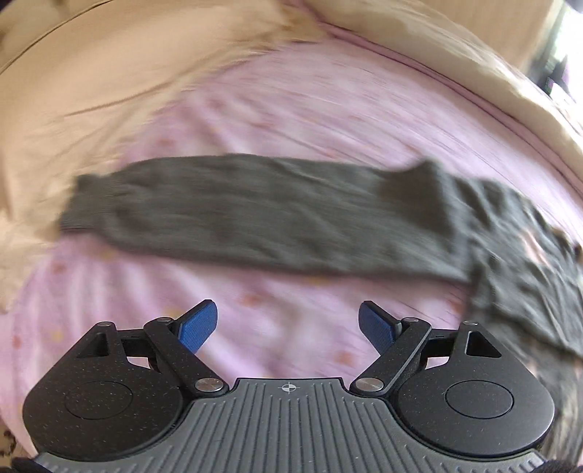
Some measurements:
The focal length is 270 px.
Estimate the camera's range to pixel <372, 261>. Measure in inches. Roughly 7.9 in from the viewpoint.
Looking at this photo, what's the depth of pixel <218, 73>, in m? Around 0.331 m.
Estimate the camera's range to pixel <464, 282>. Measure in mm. Around 209 mm.
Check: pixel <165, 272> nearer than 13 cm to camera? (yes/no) No
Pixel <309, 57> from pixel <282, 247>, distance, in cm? Looks like 37.7 cm.
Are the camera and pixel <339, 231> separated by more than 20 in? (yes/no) No
